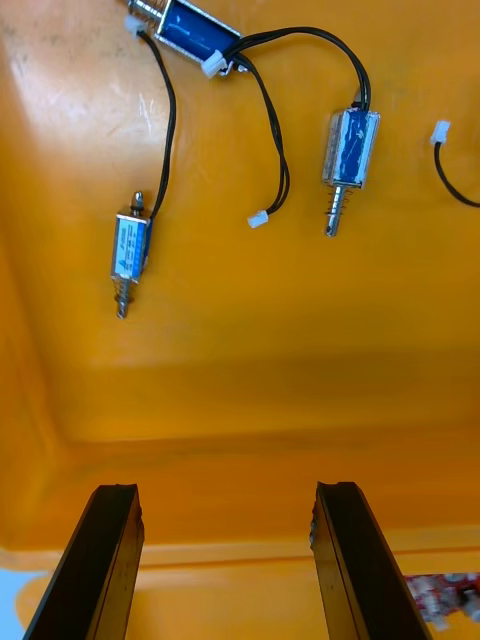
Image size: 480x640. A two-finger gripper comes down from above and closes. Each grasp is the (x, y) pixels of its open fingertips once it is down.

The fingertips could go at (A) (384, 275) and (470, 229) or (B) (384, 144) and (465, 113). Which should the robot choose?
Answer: B

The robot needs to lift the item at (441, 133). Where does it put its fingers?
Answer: [[401, 175], [462, 142]]

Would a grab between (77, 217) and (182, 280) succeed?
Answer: Yes

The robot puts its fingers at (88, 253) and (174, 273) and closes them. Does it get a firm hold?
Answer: Yes

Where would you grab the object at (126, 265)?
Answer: [[93, 239], [170, 261]]

